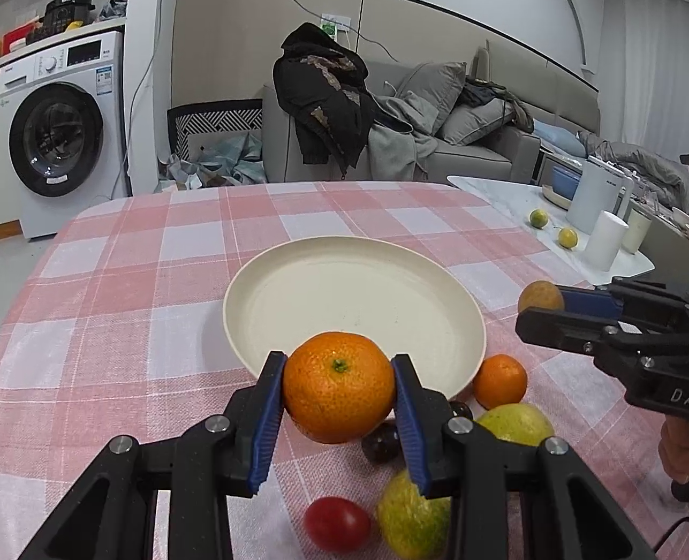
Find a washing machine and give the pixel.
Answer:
(61,134)

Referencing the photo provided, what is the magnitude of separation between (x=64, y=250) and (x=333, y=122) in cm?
89.0

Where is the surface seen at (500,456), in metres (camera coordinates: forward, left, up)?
(0.063, -0.037, -0.041)

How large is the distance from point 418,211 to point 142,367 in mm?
399

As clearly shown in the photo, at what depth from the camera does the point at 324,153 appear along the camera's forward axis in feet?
3.423

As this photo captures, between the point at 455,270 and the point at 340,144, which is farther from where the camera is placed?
the point at 340,144

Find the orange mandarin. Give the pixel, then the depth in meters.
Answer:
(338, 386), 0.096 meters

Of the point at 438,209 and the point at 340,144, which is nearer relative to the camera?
the point at 438,209

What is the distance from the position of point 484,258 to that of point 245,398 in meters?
0.353

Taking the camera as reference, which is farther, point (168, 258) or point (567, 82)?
point (567, 82)

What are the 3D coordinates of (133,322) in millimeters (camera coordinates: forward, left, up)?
(224, 170, -35)

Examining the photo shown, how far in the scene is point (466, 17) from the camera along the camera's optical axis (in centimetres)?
161.1

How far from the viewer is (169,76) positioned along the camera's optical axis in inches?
50.04

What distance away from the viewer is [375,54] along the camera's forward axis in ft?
5.344

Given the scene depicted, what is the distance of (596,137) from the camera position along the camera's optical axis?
1.762 m

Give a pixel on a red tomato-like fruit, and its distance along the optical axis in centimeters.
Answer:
[337, 523], 11.7 centimeters

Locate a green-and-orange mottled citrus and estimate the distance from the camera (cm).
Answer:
[414, 519], 10.9 cm

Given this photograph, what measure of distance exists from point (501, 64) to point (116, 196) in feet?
8.112

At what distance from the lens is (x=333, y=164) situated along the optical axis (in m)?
1.099

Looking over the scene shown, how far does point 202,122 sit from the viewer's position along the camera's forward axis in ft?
4.926

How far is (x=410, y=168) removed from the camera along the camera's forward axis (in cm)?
122.2

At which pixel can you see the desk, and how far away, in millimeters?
(133, 284), 262 millimeters

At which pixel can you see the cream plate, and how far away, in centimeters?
[294,284], 28.0 centimeters
